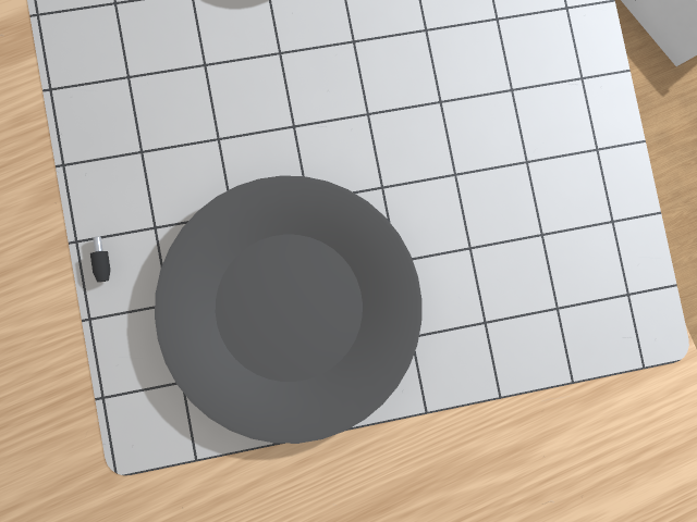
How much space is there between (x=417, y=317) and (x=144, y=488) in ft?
0.74

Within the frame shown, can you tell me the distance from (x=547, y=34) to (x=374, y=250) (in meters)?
0.22

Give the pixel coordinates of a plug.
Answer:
(100, 261)

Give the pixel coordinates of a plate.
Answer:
[288,309]

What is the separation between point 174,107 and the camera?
17.18 inches

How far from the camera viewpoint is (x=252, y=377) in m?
0.43

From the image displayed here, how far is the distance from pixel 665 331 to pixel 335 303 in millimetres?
249

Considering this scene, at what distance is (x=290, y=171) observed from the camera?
445 mm

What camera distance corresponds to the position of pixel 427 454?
17.56 inches

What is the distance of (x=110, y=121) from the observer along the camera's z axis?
16.91 inches

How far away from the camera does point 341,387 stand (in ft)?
1.41

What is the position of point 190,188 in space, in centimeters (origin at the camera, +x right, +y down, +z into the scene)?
(-11.4, -5.2, 43.4)

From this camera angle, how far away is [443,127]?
462mm

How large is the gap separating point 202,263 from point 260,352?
0.247 ft

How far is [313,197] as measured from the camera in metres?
0.43

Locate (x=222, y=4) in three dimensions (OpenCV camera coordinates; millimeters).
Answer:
(-93, -189, 446)
